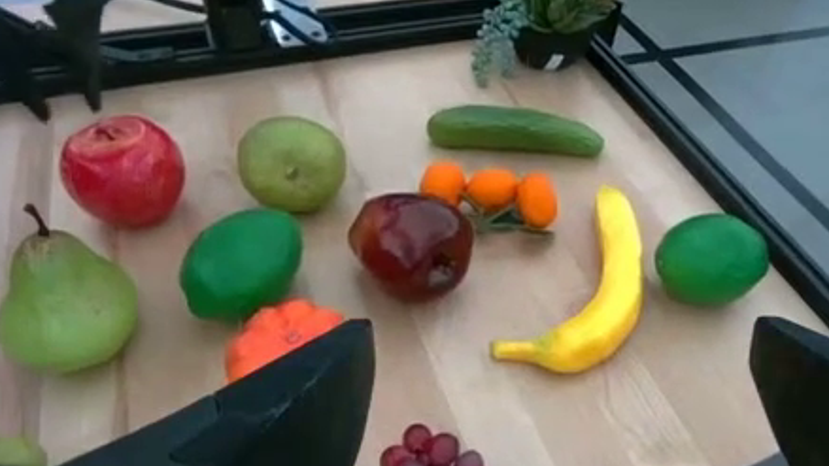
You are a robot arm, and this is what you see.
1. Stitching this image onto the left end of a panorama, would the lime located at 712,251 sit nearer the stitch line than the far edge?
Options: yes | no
yes
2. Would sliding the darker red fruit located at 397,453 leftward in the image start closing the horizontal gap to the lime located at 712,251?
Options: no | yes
no
